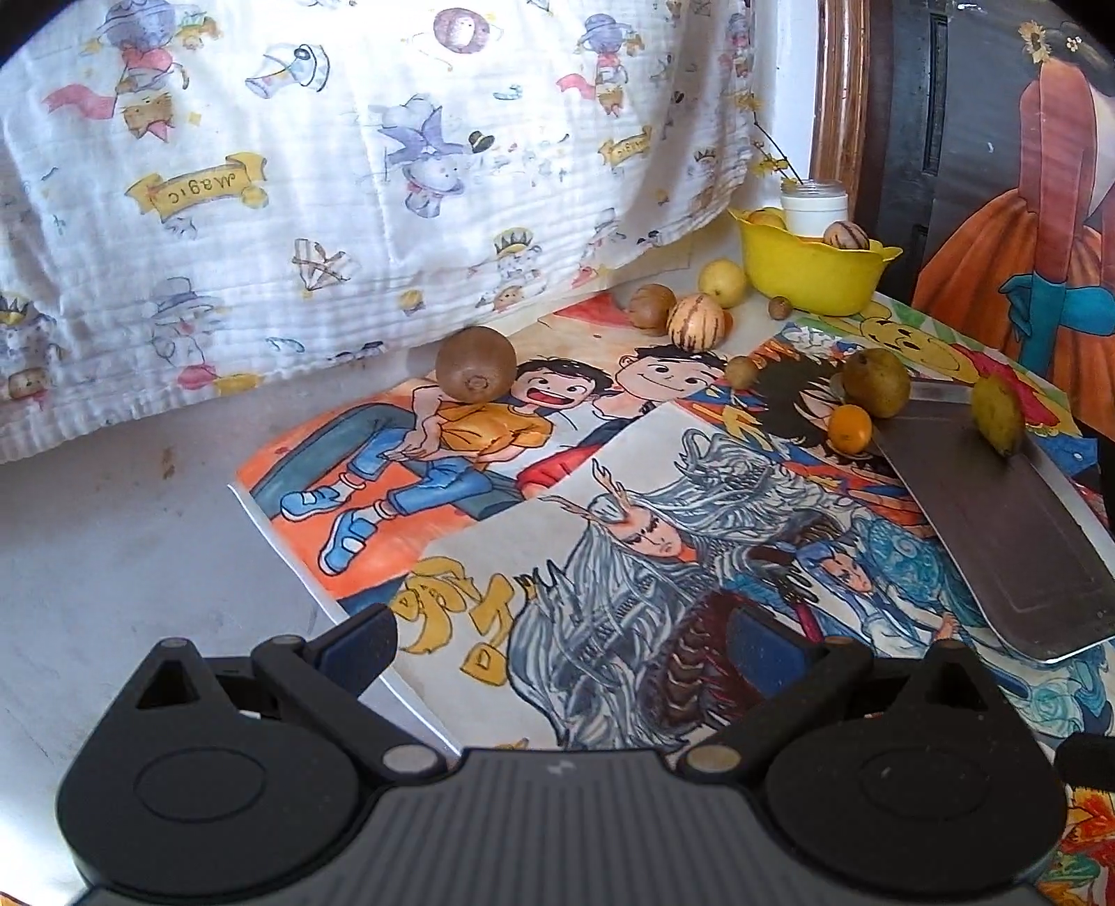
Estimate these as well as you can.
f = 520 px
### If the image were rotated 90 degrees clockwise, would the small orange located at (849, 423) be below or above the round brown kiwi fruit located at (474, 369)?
below

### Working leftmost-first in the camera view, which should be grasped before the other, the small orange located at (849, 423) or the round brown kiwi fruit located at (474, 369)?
the round brown kiwi fruit

